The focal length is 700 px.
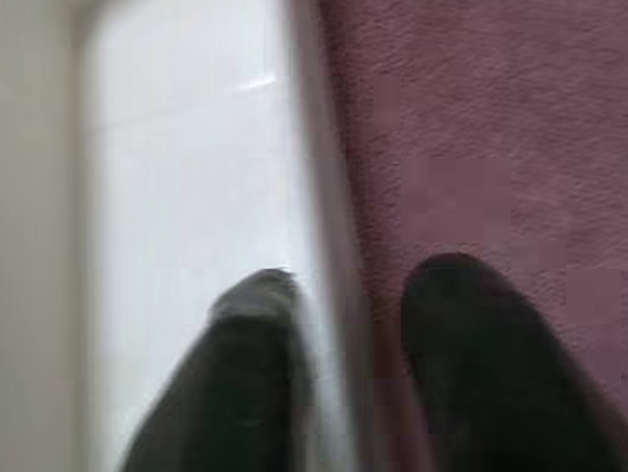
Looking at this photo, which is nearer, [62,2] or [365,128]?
[365,128]

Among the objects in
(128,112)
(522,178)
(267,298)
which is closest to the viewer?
(267,298)

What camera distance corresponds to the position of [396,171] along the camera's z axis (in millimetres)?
128

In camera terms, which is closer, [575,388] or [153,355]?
[575,388]

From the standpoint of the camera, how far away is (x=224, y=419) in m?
0.07

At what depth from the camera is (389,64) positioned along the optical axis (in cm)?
13.6

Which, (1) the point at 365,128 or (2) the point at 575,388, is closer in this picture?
(2) the point at 575,388

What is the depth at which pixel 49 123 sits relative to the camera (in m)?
0.15

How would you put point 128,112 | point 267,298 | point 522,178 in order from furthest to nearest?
point 128,112 → point 522,178 → point 267,298

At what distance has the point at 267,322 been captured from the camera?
8.5cm

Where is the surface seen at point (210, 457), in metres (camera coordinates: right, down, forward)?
(-0.009, 0.020, 0.062)

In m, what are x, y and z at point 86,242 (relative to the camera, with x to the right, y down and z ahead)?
(-0.048, 0.001, 0.146)

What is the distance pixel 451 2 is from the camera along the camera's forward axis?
135mm

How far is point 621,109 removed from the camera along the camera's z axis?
120 millimetres

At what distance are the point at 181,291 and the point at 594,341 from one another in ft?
0.25

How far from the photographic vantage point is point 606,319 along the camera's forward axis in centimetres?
11.0

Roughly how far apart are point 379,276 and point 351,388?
2.9 cm

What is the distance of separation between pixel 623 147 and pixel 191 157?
8.2 centimetres

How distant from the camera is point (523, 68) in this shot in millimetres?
128

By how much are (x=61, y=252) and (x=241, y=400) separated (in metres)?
0.09

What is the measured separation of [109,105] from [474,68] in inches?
3.15

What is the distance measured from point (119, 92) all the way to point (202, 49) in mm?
21

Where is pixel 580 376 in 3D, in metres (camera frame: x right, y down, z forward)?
(0.029, 0.015, 0.076)
